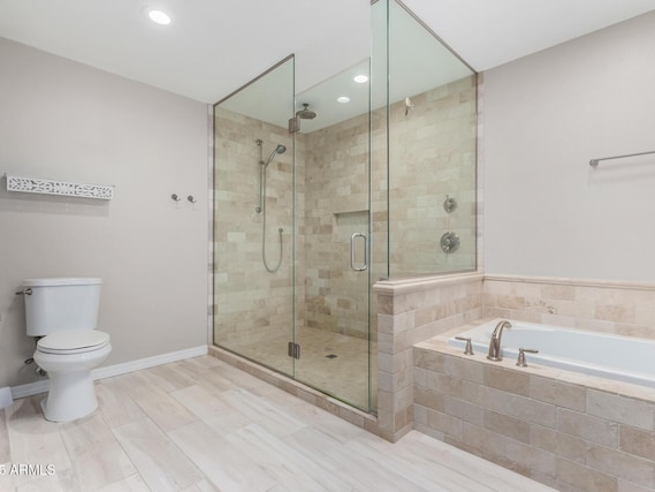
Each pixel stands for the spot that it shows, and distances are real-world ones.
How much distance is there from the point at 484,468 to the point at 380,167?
1.78 m

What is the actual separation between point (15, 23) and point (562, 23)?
334 cm

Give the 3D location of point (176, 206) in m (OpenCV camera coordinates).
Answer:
(-1.31, -0.34, 3.14)

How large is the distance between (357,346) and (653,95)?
2442 millimetres

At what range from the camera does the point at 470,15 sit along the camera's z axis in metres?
2.07

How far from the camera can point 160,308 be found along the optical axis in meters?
3.04

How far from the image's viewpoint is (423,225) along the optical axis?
101 inches

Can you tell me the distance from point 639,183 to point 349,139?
2.00 m

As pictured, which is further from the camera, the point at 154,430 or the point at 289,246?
the point at 289,246

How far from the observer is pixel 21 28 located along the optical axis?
89.5 inches

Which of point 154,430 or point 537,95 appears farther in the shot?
point 537,95

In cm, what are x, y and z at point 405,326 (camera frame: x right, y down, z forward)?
(43, 44, 193)

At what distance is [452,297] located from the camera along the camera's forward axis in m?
2.35

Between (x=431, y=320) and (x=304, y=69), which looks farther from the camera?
(x=304, y=69)

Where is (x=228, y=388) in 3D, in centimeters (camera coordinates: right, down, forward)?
(-69, 101, 251)

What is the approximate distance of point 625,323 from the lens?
2.09m

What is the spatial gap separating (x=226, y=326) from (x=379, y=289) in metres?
1.92

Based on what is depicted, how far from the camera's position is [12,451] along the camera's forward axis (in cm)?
180

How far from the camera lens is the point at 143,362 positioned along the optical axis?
9.62ft

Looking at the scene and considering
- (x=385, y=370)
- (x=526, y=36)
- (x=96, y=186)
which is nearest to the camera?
(x=385, y=370)

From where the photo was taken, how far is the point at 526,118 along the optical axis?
248 cm

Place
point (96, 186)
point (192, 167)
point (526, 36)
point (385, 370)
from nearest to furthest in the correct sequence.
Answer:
1. point (385, 370)
2. point (526, 36)
3. point (96, 186)
4. point (192, 167)

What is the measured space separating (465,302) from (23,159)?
3.17 m
